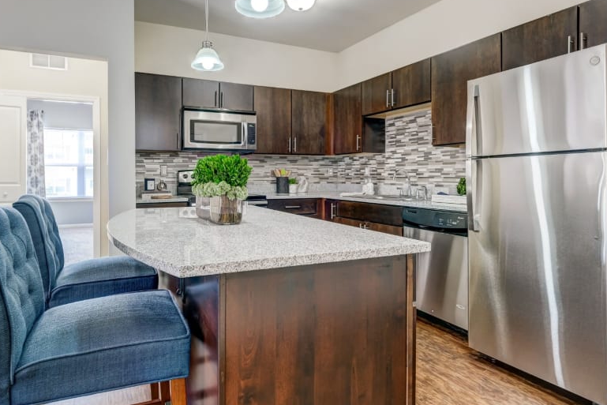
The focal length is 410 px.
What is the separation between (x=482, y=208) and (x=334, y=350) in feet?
5.20

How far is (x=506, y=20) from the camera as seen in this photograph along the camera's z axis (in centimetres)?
304

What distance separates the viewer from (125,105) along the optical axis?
3322 mm

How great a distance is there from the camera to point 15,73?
4.47 metres

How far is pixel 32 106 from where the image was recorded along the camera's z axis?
7801 mm

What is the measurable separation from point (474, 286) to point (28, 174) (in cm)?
817

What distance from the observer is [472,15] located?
3314mm

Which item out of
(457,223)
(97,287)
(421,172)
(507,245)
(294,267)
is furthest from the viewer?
(421,172)

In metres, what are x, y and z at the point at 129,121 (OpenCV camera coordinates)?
(-1.43, -0.66, 3.33)

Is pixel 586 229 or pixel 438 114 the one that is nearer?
pixel 586 229

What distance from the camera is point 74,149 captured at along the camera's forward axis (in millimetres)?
8463

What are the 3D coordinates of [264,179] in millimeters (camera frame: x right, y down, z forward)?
(-478, -281, 4932)

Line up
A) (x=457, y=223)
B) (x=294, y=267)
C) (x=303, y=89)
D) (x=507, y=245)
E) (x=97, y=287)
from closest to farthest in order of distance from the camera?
1. (x=294, y=267)
2. (x=97, y=287)
3. (x=507, y=245)
4. (x=457, y=223)
5. (x=303, y=89)

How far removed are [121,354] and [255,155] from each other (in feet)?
12.6

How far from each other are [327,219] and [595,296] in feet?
9.25

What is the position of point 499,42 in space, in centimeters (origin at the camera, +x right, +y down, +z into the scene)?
(137, -112, 279)

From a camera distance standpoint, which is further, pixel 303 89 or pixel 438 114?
pixel 303 89

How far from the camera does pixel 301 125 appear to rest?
482 cm

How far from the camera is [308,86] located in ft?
16.6

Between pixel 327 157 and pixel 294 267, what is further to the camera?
pixel 327 157

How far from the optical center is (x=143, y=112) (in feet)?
13.3

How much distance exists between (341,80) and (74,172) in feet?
20.7

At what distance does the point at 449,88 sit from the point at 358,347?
2.55 m
